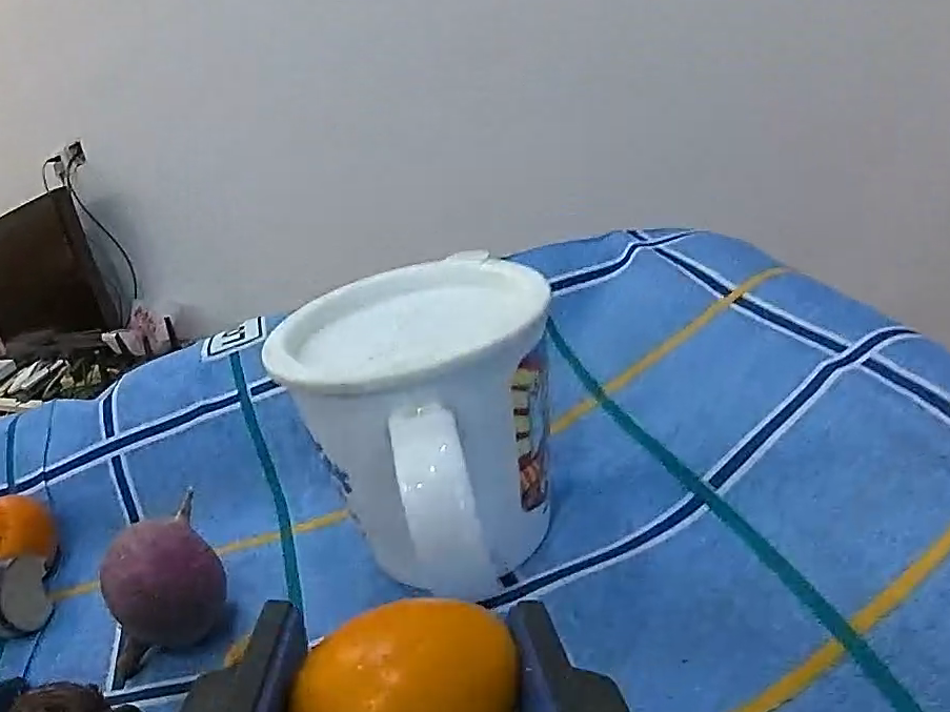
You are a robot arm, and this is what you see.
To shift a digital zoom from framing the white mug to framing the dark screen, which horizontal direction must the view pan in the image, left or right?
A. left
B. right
A
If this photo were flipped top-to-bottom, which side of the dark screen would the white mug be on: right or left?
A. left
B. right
B
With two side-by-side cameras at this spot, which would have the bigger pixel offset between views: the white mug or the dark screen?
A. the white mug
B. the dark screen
A
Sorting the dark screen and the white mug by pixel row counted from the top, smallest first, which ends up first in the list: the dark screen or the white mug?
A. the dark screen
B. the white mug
A
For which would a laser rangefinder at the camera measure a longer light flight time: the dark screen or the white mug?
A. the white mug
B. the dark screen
B
